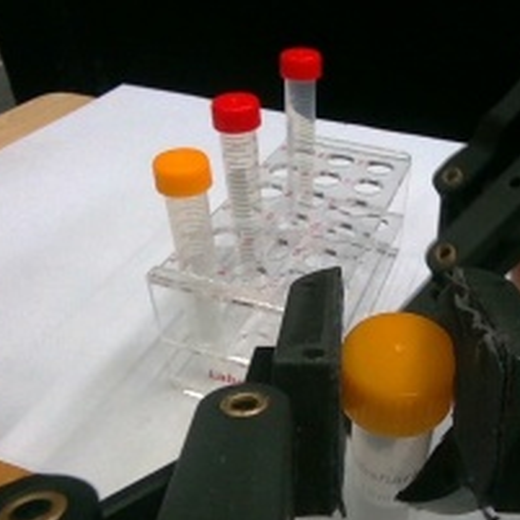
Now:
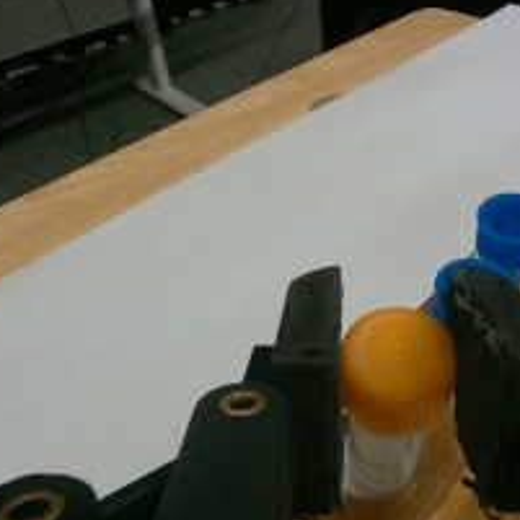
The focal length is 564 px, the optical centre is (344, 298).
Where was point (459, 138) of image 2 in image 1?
[24, 227]
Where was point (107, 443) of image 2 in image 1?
out of view
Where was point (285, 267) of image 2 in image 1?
out of view
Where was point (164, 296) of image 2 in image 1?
out of view
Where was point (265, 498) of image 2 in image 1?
on the gripper
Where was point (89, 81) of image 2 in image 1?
out of view
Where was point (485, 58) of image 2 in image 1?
[80, 141]
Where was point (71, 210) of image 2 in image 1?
out of view
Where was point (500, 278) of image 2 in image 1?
on the gripper
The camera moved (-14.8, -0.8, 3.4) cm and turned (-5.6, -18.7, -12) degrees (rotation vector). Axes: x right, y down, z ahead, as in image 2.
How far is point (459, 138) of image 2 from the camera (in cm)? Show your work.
Same point in image 1: (24, 227)
Lens distortion: small
With the camera's turn undone = (24, 227) rotated by (5.6, 18.7, 12) degrees = (255, 140)
Disparity in x = 255 - 459 = -204 px
Pixels from centre = 255 - 344 = -89 px
Depth = (focal length * move right - pixels from centre * move ahead) / disparity = (564 * (-14.8) - (-89) * 3.4) / (-204) = (-8347.2 - (-302.6)) / (-204) = -8044.6 / (-204) = 39.4 cm
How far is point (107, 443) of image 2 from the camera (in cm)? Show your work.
Same point in image 1: out of view, so can't triangulate
Depth by eye: about 22.7 cm
